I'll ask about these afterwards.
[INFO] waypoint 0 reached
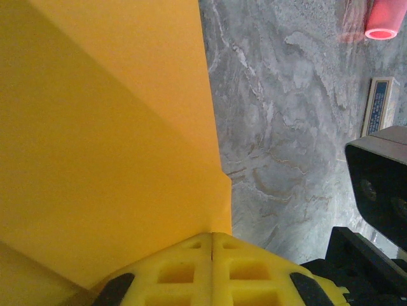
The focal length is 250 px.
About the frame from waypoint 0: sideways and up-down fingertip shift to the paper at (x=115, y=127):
0.9 inches left; 2.1 inches up
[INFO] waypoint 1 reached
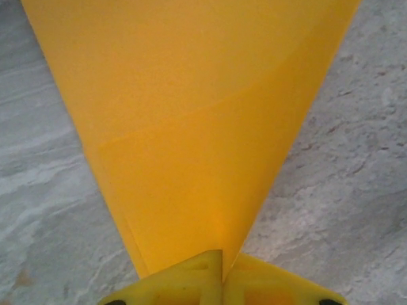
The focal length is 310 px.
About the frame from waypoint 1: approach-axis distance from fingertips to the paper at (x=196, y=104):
0.8 inches
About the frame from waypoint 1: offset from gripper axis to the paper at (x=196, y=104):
0.3 inches left; 1.7 inches up
